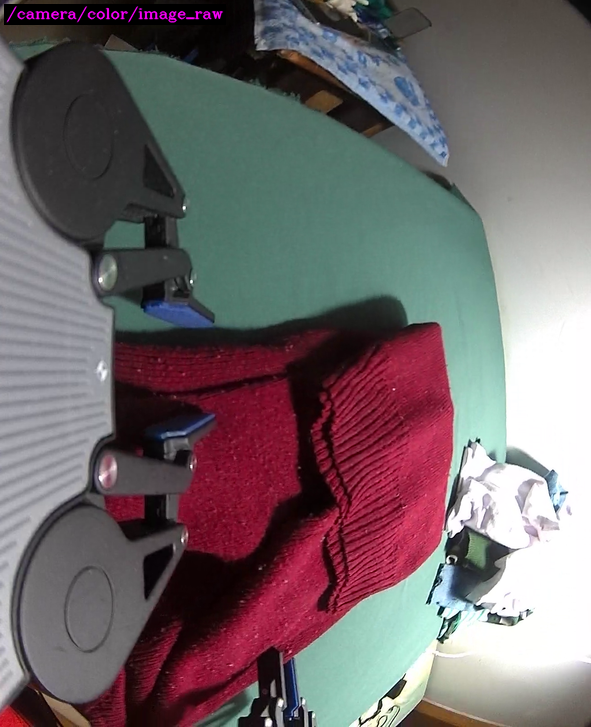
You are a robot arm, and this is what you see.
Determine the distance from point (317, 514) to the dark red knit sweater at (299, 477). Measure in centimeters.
2.6 cm
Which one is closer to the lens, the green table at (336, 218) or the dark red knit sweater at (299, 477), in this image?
the dark red knit sweater
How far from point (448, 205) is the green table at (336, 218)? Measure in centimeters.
30.8 cm
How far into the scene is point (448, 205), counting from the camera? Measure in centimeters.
44.3 cm
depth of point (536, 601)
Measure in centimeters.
37.5 cm
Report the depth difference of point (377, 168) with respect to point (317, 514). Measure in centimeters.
12.8 cm
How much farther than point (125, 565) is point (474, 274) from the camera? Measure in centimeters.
43.6 cm
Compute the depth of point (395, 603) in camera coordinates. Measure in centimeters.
33.6 cm
